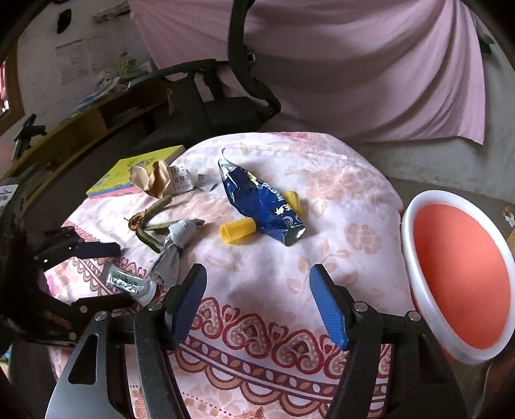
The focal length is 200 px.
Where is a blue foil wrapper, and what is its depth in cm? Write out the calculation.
Position in the image: (260, 202)
Edge pixels: (242, 215), (269, 184)
Span in pixels = sqrt((269 - 242)^2 + (215 - 184)^2) = 41 px
Actual span: about 4.4 cm
Distance = focal length * actual span / span in pixels = 200 * 4.4 / 41 = 21.5 cm
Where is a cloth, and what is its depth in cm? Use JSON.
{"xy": [266, 270], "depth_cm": 14.3}
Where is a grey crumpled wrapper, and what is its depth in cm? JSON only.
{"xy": [180, 242], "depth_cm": 16.0}
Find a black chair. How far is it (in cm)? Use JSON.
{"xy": [225, 103], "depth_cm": 75.2}
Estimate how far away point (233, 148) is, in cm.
28.4
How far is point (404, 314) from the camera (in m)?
0.10
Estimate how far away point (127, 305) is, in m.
0.13
